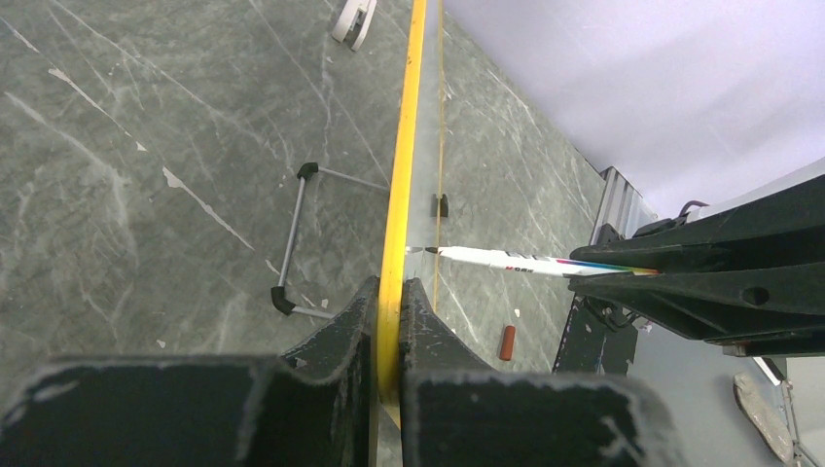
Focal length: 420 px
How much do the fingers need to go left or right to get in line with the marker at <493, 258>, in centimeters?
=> Right: 5.0 centimeters.
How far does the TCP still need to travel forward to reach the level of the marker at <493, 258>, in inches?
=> Around 2.1 inches.
